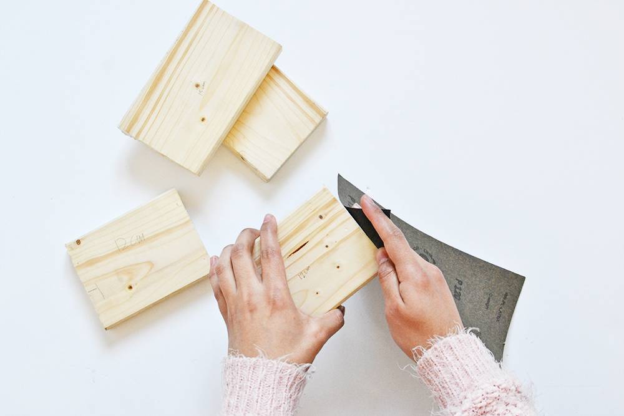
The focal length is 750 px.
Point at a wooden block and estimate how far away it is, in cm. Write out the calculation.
Pixel: (139, 259)
Endpoints: (87, 291), (193, 226)
Size in pixels = √((193 − 87)² + (291 − 226)²) = 124 px
Physical size ≈ 12.0 cm
Depth = focal length × physical size ÷ size in pixels = 750 × 12.0 ÷ 124 = 72.6 cm
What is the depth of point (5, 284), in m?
0.749
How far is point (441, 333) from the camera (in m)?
0.642
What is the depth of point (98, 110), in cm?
75.6
